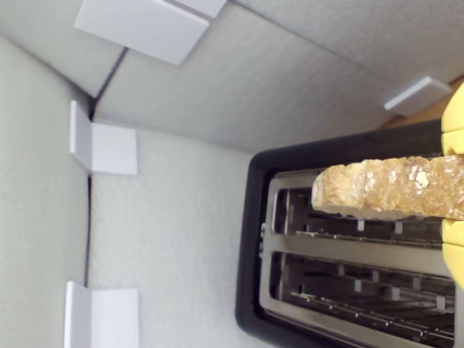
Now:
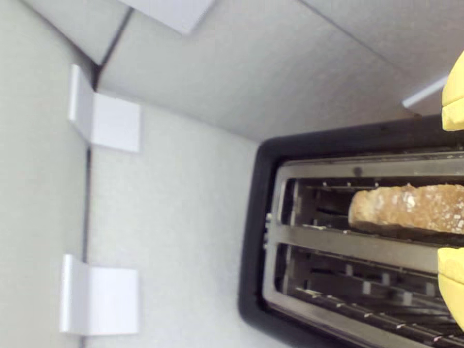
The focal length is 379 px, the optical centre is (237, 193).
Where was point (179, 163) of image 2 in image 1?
[173, 182]
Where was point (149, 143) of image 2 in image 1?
[142, 166]
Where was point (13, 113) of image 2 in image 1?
[14, 155]
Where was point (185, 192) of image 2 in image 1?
[181, 210]
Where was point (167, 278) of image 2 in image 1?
[171, 294]
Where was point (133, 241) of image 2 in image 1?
[135, 262]
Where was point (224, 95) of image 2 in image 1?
[210, 115]
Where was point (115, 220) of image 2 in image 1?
[116, 243]
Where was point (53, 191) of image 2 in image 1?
[56, 223]
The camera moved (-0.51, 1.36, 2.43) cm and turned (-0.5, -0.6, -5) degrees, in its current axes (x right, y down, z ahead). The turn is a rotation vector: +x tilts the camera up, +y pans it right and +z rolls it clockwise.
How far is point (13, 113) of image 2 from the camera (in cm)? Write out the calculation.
Match in image 1: (14, 155)
Lens distortion: small
Without the rotation = (14, 155) rotated by (0.5, 0.6, 5) degrees = (23, 133)
Parallax in y = 133 - 113 = 20 px
Pixels from centre = 133 - 193 = -60 px
Depth = (focal length × move down - pixels from centre × move ahead) / parallax = (379 × 1.36 - (-60) × 2.43) / 20 = (515.44 - (-145.8)) / 20 = 661.24 / 20 = 33.1 cm
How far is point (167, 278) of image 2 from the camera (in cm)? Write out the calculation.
Match in image 1: (171, 294)
Lens distortion: small
Without the rotation = (171, 294) rotated by (0.5, 0.6, 5) degrees = (167, 284)
Parallax in y = 284 - 278 = 6 px, too small to triangulate
Estimated depth ≈ 46.6 cm
